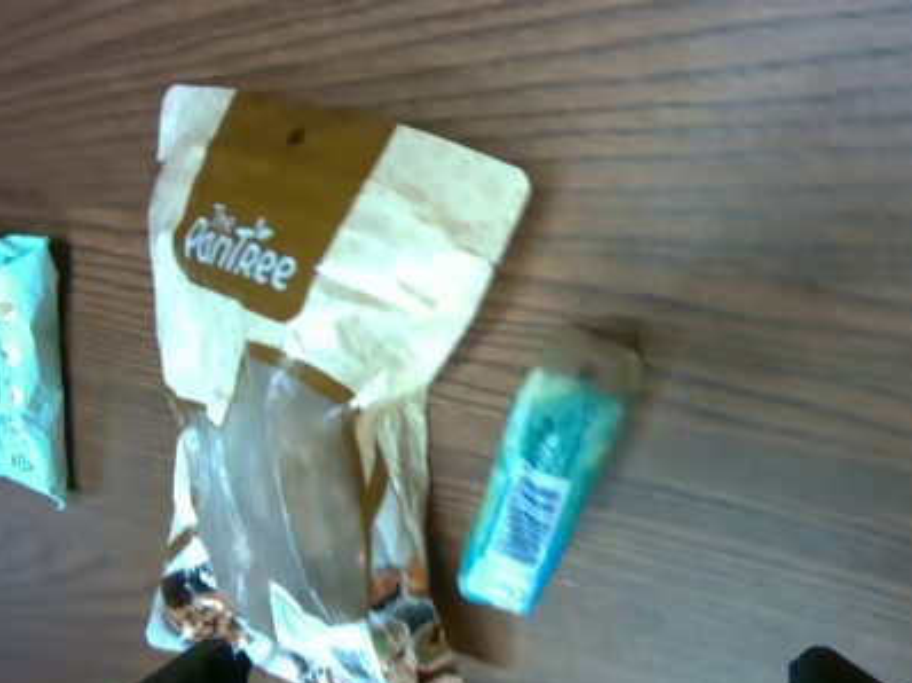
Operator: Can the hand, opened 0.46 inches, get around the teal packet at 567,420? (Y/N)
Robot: N
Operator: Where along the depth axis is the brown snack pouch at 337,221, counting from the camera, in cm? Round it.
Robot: Depth: 21 centimeters.
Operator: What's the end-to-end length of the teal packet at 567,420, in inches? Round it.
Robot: I'd say 3 inches.
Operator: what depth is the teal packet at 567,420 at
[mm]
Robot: Around 194 millimeters.
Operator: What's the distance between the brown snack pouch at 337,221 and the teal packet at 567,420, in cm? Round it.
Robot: ~9 centimeters
